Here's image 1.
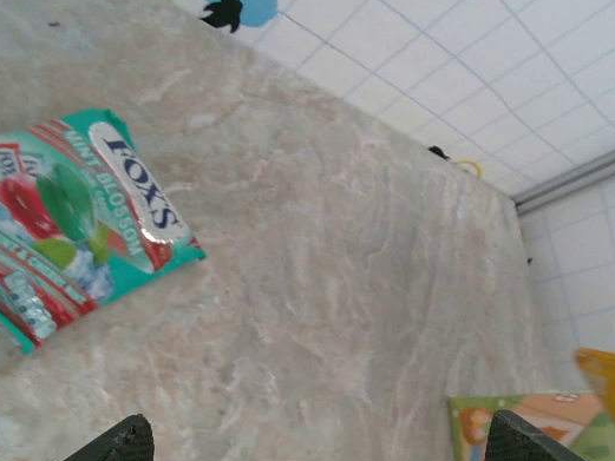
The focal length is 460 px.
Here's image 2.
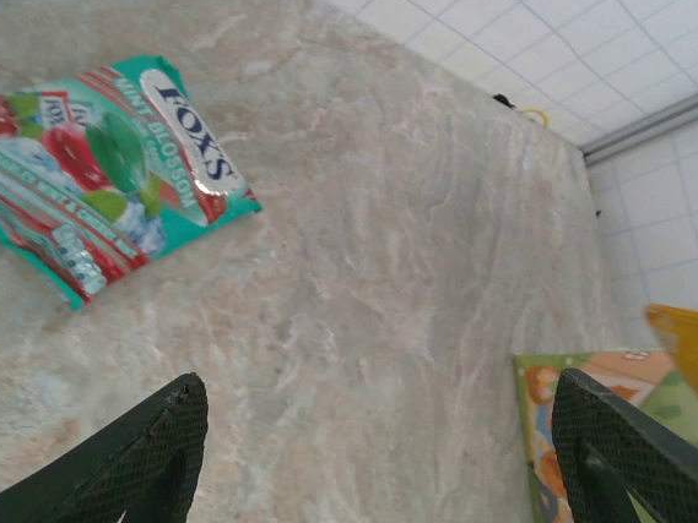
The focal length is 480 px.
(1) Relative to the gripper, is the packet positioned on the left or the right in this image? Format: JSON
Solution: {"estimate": "left"}
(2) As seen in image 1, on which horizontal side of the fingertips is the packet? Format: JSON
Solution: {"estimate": "left"}
